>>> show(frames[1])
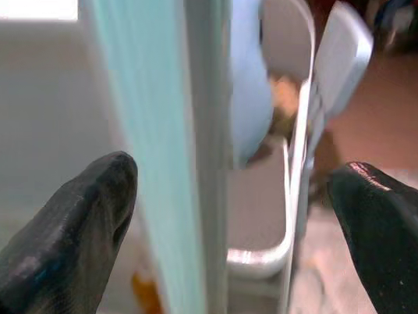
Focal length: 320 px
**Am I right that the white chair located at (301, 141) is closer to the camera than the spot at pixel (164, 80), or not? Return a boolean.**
False

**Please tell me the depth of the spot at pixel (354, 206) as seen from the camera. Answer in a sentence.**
From where the picture was taken, the spot at pixel (354, 206) is about 8.8 cm away.

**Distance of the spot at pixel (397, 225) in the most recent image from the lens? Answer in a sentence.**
The distance between the lens and the spot at pixel (397, 225) in the most recent image is 6.9 cm.

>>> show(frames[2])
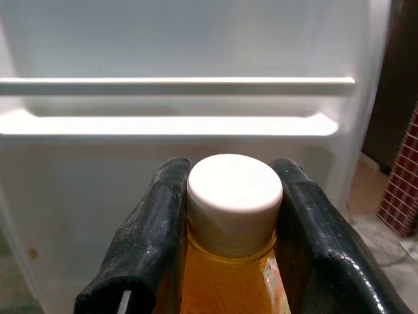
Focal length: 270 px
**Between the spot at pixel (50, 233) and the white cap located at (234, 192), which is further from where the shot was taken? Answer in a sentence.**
Between the white cap located at (234, 192) and the spot at pixel (50, 233), the object deeper in the scene is the spot at pixel (50, 233).

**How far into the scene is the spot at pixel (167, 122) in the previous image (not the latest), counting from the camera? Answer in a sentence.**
The photo places the spot at pixel (167, 122) in the previous image (not the latest) at a depth of 23.1 cm.

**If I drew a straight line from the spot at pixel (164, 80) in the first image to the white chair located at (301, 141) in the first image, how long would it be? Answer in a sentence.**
As the crow flies, the spot at pixel (164, 80) in the first image to the white chair located at (301, 141) in the first image is 54.8 cm.

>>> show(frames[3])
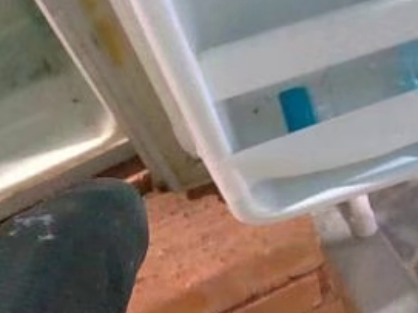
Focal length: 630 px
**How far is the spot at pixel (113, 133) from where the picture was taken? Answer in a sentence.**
The range from the camera to the spot at pixel (113, 133) is 47.5 cm.

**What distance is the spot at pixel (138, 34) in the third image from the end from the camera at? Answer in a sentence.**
The camera is separated from the spot at pixel (138, 34) in the third image from the end by 17.3 cm.

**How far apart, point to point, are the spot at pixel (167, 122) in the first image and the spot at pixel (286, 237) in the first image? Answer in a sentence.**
A string stretched from the spot at pixel (167, 122) in the first image to the spot at pixel (286, 237) in the first image would measure 42.3 cm.

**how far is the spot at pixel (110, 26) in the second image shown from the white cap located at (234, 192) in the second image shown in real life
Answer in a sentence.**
The spot at pixel (110, 26) in the second image shown lies at a distance from the white cap located at (234, 192) in the second image shown of about 27.4 cm.

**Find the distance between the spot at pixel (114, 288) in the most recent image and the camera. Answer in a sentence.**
The camera's distance to the spot at pixel (114, 288) in the most recent image comes out to 8.6 cm.

